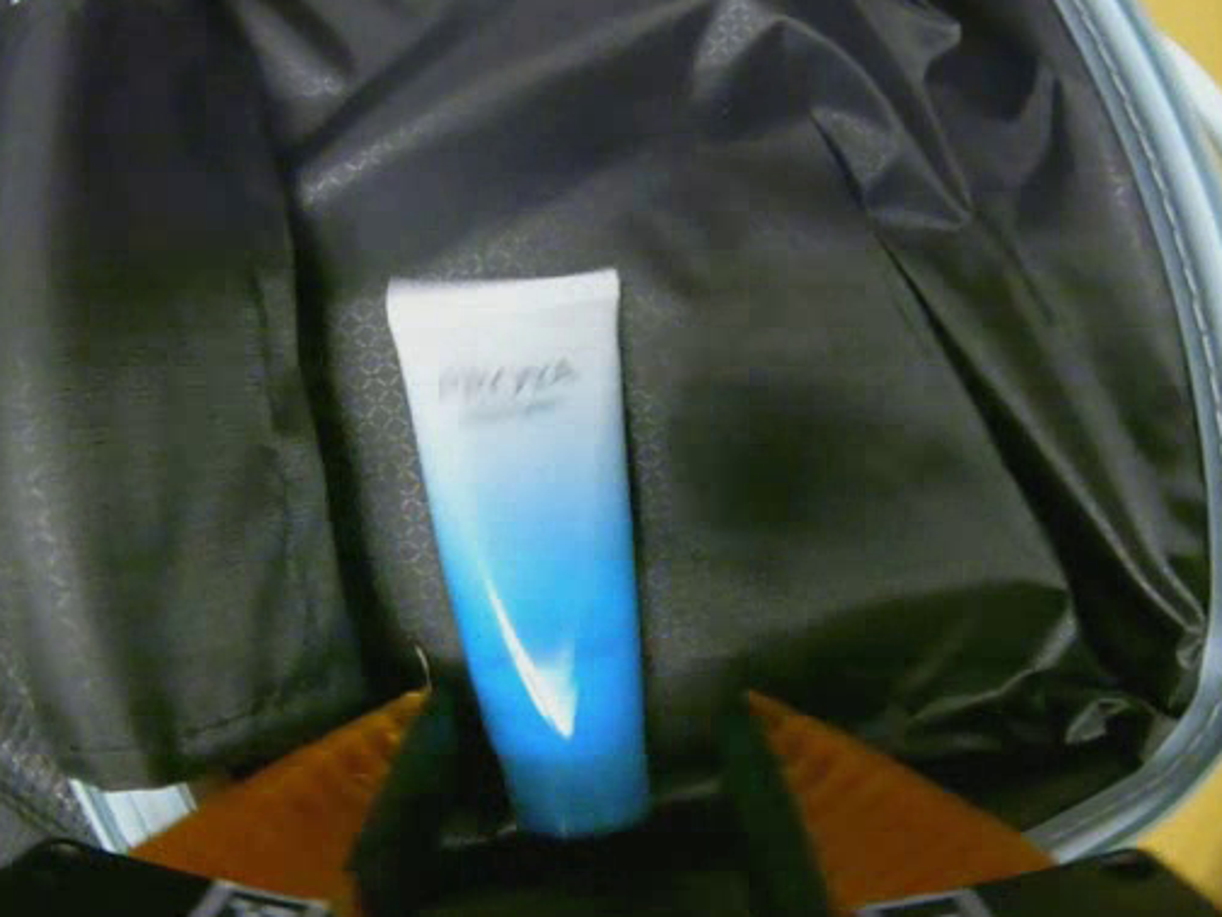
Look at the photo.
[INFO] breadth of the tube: 3.6 centimetres
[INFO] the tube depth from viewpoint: 14.7 centimetres
